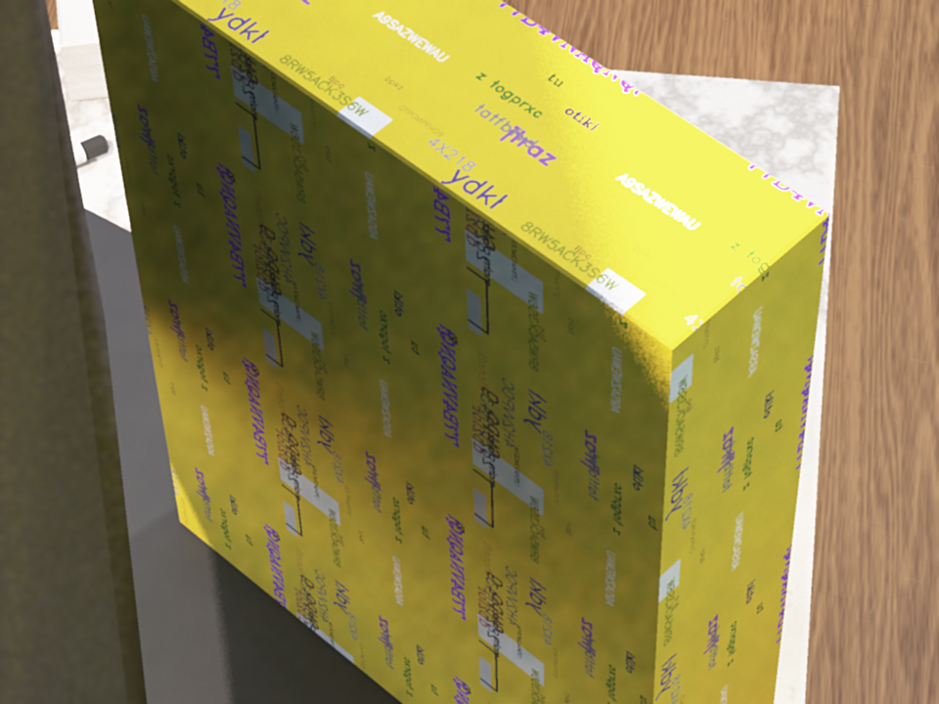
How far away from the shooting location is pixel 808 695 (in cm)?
179.3

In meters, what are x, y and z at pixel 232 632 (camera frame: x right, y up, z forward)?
(-0.078, -0.092, 0.942)

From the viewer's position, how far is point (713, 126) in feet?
3.562

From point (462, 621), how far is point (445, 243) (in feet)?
0.555

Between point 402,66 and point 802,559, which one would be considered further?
point 802,559

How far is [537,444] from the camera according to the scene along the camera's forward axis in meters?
0.747

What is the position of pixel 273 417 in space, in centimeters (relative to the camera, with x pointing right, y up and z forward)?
(-5.9, -2.0, 86.1)

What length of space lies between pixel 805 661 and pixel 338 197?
277mm

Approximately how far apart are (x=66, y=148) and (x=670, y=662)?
0.217 meters

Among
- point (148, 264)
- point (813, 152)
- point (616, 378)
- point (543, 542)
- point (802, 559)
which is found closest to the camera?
point (616, 378)

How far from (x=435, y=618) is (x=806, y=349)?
0.595ft

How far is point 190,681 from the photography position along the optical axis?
930mm

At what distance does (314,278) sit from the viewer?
784mm

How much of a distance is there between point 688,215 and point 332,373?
0.154m

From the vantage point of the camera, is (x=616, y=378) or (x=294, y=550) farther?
(x=294, y=550)

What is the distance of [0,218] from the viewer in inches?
19.07

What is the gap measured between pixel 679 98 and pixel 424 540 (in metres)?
0.316

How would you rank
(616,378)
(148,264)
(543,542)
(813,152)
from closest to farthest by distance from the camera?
(616,378) → (543,542) → (148,264) → (813,152)

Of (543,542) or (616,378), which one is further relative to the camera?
(543,542)

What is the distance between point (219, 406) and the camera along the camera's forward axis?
886 millimetres

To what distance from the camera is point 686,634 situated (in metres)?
0.779

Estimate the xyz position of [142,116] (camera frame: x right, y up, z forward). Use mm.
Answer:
(-92, 66, 802)

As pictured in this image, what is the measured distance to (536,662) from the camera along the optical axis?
829 mm
